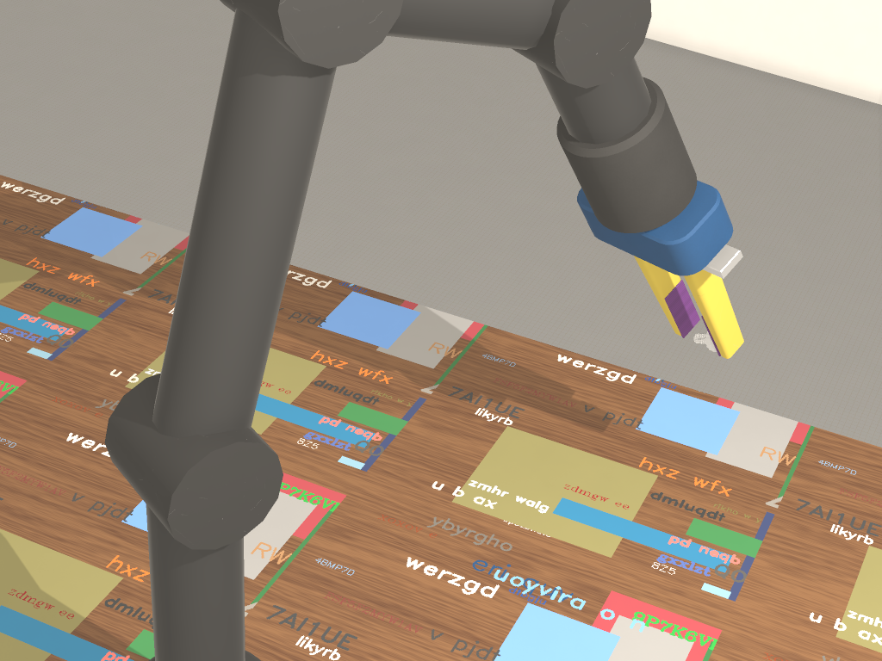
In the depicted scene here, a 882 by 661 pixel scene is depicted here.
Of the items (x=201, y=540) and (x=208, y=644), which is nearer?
(x=201, y=540)

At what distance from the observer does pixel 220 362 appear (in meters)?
0.658

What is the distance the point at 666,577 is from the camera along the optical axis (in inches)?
36.52

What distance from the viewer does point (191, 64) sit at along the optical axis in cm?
352.5

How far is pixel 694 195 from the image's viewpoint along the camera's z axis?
0.798m

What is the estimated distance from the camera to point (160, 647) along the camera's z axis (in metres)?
0.750

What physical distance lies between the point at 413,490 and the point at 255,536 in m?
0.107

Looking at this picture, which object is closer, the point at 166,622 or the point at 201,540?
the point at 201,540

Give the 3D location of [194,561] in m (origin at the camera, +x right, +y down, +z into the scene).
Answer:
(-0.112, 0.105, 0.709)

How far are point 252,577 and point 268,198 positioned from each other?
1.127 feet

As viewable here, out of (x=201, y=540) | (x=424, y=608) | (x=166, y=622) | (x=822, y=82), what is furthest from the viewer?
(x=822, y=82)

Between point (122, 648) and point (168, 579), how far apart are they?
156mm

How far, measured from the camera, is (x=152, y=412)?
2.263 ft

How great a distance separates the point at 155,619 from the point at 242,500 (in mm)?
97

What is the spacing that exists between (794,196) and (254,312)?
2661 mm

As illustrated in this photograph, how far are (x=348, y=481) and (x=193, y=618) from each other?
26.3 cm

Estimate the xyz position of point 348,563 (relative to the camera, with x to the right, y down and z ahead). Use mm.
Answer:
(-54, 137, 921)

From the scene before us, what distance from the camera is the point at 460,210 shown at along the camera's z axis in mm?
3047

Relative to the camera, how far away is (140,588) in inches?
35.16

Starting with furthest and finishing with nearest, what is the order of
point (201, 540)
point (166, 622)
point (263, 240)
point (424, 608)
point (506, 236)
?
1. point (506, 236)
2. point (424, 608)
3. point (166, 622)
4. point (201, 540)
5. point (263, 240)

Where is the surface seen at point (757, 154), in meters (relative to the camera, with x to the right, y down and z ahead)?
(0.672, -0.374, 3.324)

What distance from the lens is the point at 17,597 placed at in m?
0.881
